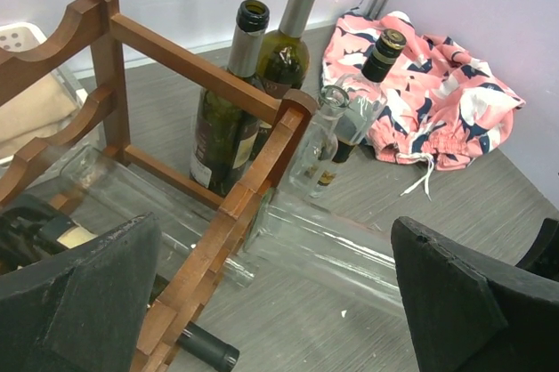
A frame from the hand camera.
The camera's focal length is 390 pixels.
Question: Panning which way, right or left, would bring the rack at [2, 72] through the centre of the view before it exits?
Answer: left

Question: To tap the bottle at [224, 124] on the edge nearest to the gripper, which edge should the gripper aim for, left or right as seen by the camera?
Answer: right

